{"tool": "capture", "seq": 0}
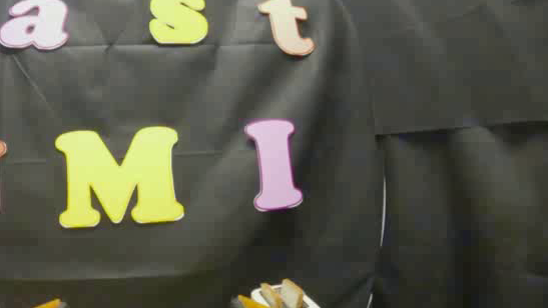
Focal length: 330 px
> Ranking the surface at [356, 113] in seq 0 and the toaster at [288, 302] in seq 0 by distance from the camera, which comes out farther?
surface at [356, 113] in seq 0
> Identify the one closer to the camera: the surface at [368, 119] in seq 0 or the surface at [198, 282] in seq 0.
surface at [198, 282] in seq 0
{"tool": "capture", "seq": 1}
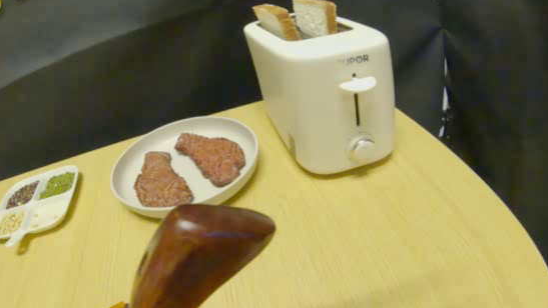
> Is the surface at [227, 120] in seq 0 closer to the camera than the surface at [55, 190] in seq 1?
no
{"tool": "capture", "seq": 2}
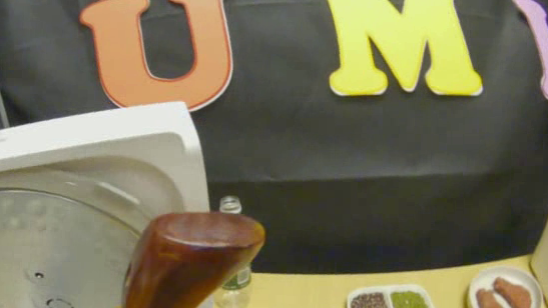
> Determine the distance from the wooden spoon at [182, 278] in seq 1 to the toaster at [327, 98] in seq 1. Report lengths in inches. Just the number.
10.5
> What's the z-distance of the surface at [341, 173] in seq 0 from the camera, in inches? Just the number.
46.0
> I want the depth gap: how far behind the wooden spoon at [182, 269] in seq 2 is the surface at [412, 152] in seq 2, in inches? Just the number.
21.9
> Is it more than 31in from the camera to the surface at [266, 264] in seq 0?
yes
